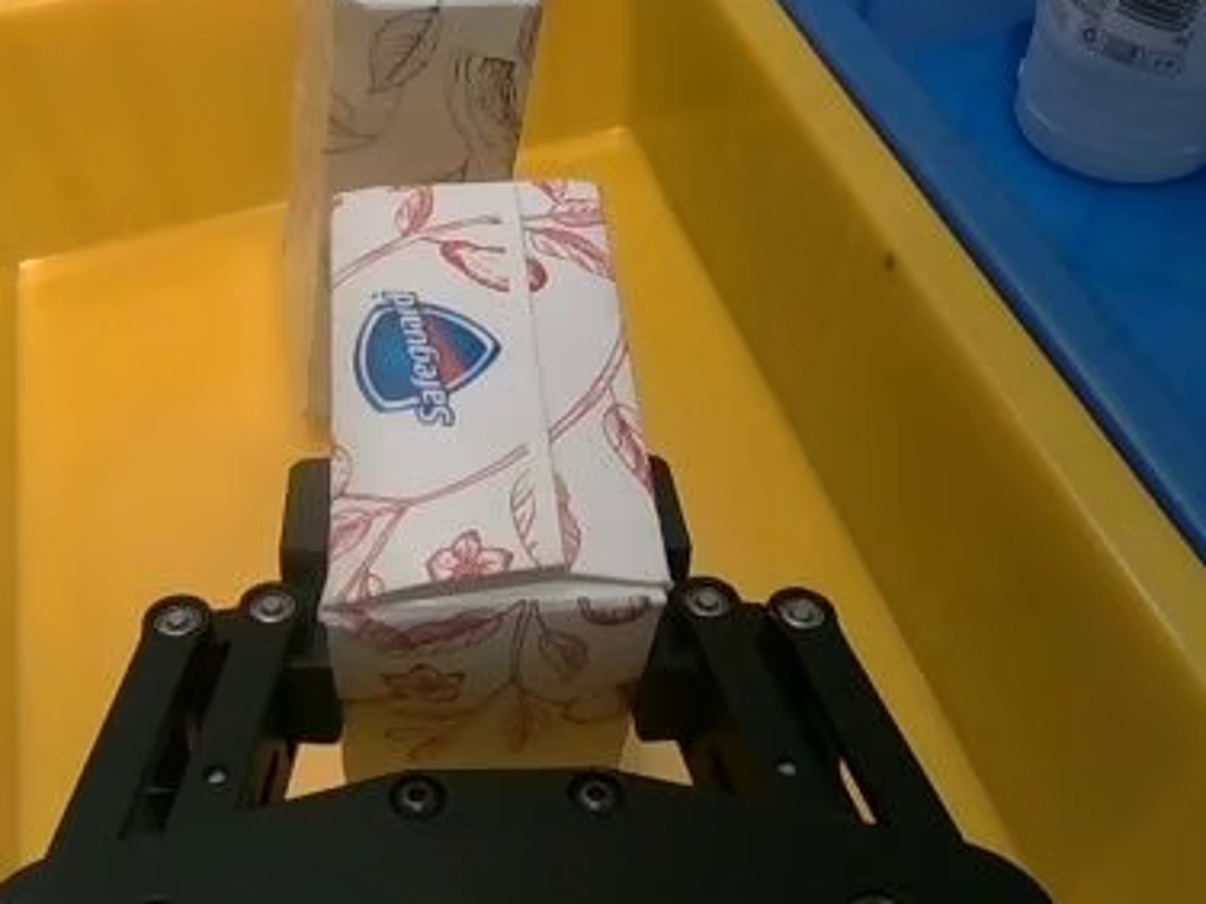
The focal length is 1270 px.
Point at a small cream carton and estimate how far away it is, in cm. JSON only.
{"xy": [495, 581], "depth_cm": 14.2}
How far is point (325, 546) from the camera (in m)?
0.154
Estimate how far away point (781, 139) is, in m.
0.230
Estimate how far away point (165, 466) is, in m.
0.264
